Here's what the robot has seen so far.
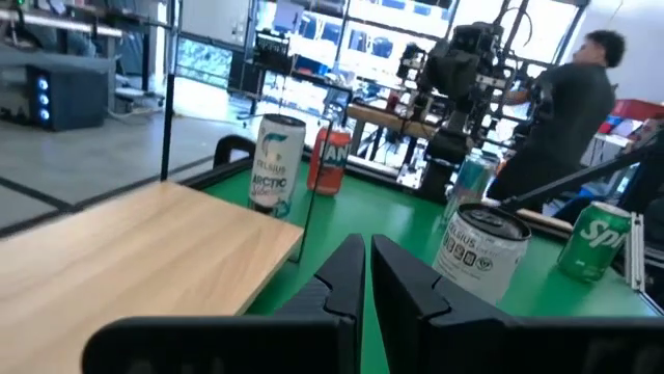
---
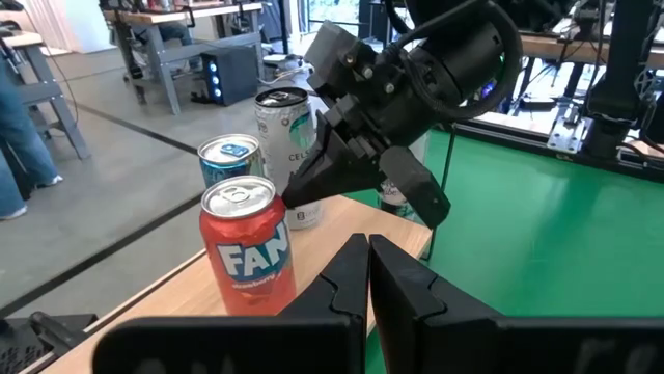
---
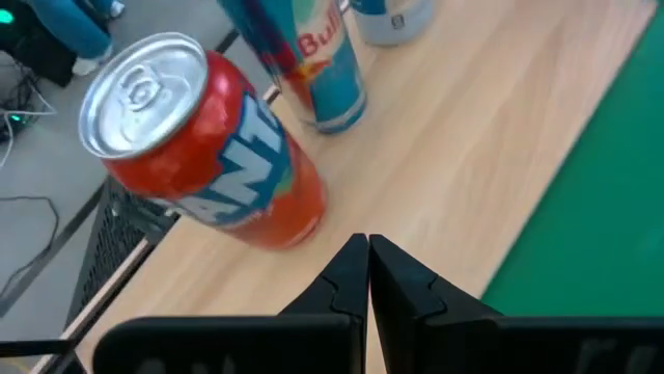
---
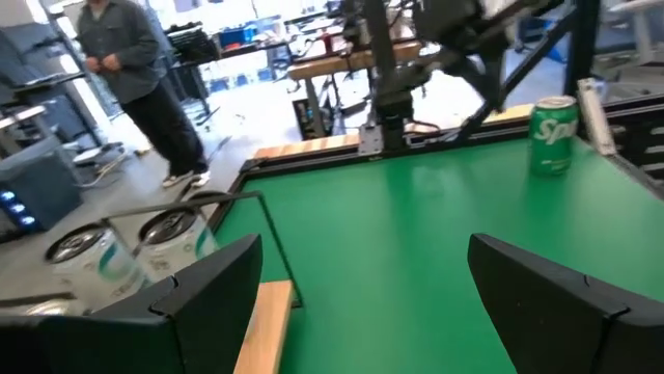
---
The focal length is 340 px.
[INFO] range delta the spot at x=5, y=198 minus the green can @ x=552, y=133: 232 cm
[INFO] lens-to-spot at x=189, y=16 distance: 431 cm
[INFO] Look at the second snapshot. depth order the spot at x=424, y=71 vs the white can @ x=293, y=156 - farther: The white can @ x=293, y=156
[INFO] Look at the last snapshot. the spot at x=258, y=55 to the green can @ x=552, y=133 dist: 480 cm
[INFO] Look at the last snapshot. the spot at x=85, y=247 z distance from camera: 31 cm
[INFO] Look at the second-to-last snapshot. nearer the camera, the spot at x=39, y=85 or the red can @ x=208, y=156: The red can @ x=208, y=156
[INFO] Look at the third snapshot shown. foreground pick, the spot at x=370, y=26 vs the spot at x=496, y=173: The spot at x=496, y=173
